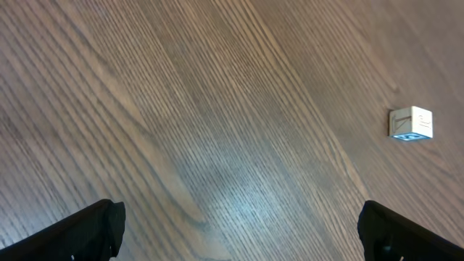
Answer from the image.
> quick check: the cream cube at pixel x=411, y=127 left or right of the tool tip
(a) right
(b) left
(a)
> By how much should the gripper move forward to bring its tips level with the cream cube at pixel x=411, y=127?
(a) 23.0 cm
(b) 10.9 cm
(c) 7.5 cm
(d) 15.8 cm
(d)
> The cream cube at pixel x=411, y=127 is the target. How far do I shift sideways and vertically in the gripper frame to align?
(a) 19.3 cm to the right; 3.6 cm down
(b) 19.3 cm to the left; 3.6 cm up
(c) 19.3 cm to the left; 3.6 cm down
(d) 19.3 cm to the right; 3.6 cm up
(a)
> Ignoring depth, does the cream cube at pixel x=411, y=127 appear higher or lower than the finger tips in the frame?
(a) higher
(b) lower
(a)
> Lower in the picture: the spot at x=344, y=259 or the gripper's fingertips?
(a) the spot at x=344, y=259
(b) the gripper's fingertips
(a)
